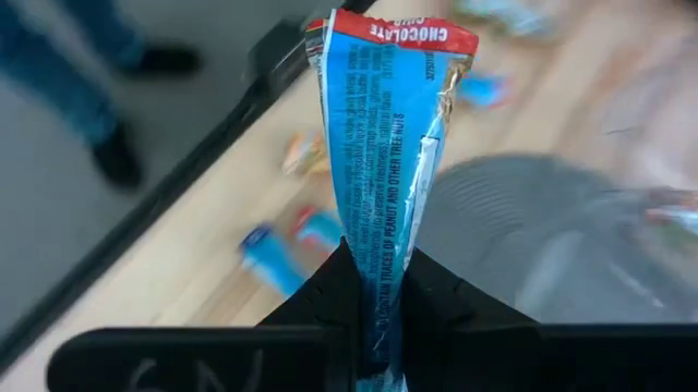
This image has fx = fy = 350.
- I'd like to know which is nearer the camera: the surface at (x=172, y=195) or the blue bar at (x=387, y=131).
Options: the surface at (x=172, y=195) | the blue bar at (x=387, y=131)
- the blue bar at (x=387, y=131)
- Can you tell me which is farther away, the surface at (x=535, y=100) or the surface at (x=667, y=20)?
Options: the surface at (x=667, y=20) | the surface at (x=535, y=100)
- the surface at (x=667, y=20)
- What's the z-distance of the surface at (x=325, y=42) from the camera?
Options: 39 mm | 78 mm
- 78 mm
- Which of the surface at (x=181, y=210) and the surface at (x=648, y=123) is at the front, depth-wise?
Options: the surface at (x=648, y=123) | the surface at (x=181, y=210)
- the surface at (x=181, y=210)
